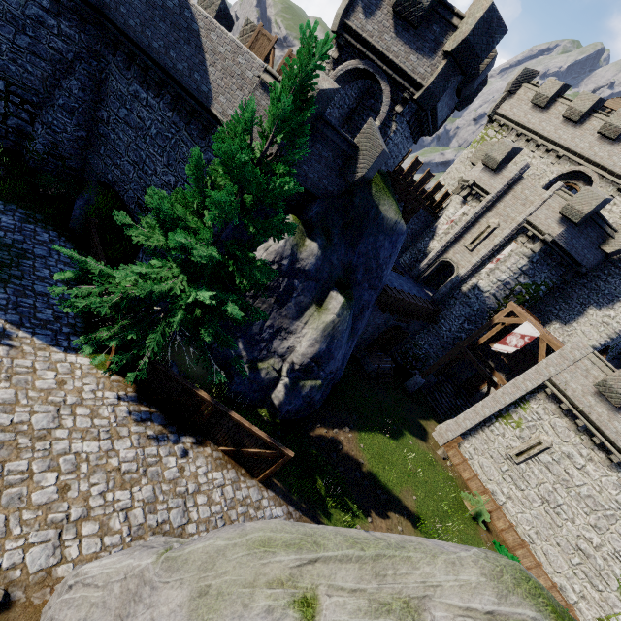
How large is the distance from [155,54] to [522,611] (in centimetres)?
1889

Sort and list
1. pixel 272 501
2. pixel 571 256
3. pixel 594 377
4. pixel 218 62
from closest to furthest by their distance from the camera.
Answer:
pixel 272 501
pixel 218 62
pixel 594 377
pixel 571 256

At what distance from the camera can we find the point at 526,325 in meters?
19.8

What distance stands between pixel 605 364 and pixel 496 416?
649 cm

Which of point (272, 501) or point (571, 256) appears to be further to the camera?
point (571, 256)

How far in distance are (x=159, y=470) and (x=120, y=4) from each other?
59.5 ft

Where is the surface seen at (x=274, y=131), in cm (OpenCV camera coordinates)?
(-88, -434, 754)

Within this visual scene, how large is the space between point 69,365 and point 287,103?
353 inches

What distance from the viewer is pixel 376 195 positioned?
15.1 m

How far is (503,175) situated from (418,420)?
1905 cm

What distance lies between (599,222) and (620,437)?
12703 millimetres

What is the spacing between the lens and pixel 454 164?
30.2 metres

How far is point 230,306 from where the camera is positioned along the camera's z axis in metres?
7.96

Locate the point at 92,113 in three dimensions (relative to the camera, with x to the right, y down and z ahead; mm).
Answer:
(-10830, -9817, 15438)

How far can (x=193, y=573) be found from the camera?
12.9 ft

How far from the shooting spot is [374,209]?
14.8 meters

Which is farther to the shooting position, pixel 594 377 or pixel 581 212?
pixel 581 212

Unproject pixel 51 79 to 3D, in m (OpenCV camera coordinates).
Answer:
(-12.34, -11.04, 14.81)

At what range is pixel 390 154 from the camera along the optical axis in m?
16.4

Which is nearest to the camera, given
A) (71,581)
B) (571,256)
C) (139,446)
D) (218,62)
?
(71,581)

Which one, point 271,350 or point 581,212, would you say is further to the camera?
point 581,212

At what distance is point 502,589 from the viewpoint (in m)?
3.16

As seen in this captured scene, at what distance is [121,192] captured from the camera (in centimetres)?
1627
